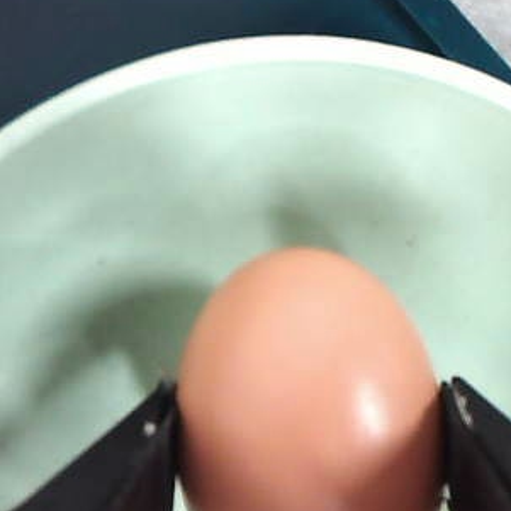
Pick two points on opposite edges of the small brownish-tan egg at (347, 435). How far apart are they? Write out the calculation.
True size ≈ 3.8 cm
Endpoints: (182, 443), (438, 432)
Size in the image = √((438 − 182)² + (443 − 432)²) = 256 px
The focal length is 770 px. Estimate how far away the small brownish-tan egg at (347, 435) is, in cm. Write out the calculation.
Depth = focal length × true size / size in the image = 770 × 3.8 / 256 = 11.4 cm
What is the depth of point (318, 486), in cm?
10.7
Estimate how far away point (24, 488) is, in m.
0.137
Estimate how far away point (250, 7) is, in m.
0.171
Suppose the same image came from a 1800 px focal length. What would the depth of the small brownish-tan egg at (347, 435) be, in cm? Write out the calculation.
Depth = focal length × true size / size in the image = 1800 × 3.8 / 256 = 26.7 cm
